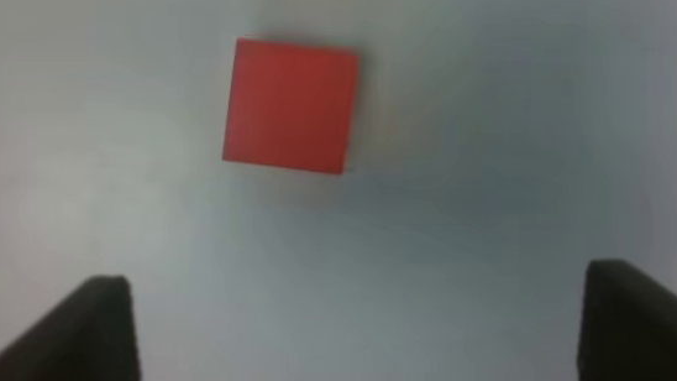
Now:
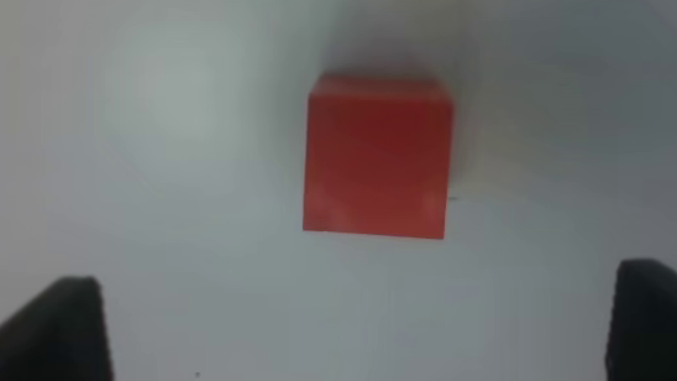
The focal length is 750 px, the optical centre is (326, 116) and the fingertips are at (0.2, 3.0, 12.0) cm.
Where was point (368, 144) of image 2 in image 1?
[283, 86]
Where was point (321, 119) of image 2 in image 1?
[246, 60]
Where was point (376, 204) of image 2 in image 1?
[287, 140]
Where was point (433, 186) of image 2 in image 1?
[336, 127]
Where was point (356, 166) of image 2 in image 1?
[272, 105]
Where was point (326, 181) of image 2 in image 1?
[246, 116]
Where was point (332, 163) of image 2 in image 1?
[252, 101]
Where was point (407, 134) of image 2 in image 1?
[317, 79]
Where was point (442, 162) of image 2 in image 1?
[346, 106]
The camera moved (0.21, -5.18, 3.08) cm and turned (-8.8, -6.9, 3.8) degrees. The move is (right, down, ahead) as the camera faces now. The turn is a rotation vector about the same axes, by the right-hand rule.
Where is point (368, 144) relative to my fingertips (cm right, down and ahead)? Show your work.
In image 1: (283, 86)
Lens distortion: small
Corrected for the turn = (283, 86) rotated by (8.8, 6.9, -3.8) degrees = (368, -31)
Shift in y = -31 − 144 = -175 px
Pixels from centre = -31 − 116 = -147 px
Depth = (focal length × move down − pixels from centre × move ahead) ÷ shift = (750 × (-5.18) − (-147) × 3.08) ÷ (-175) = (-3885 − (-452.76)) ÷ (-175) = -3432.24 ÷ (-175) = 19.6 cm
Right of the camera = (x − centre x) × depth ÷ focal length = (368 − 326) × 19.6 ÷ 750 = 1.1 cm
Down from the camera = (y − centre y) × depth ÷ focal length = (144 − 116) × 19.6 ÷ 750 = 0.7 cm
Offset = (right, down, depth) − fingertips = (1.1, 0.7, 19.6) − (0.2, 3.0, 12.0) = (0.9, -2.3, 7.6) cm
Between the fingers? no
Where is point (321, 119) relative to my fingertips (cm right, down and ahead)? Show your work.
In image 1: (246, 60)
Lens distortion: small
Corrected for the turn = (246, 60) rotated by (8.8, 6.9, -3.8) degrees = (328, -55)
Shift in y = -55 − 119 = -174 px
Pixels from centre = -55 − 116 = -171 px
Depth = (focal length × move down − pixels from centre × move ahead) ÷ shift = (750 × (-5.18) − (-171) × 3.08) ÷ (-174) = (-3885 − (-526.68)) ÷ (-174) = -3358.32 ÷ (-174) = 19.3 cm
Right of the camera = (x − centre x) × depth ÷ focal length = (321 − 326) × 19.3 ÷ 750 = -0.1 cm
Down from the camera = (y − centre y) × depth ÷ focal length = (119 − 116) × 19.3 ÷ 750 = 0.1 cm
Offset = (right, down, depth) − fingertips = (-0.1, 0.1, 19.3) − (0.2, 3.0, 12.0) = (-0.3, -2.9, 7.3) cm
Between the fingers? no
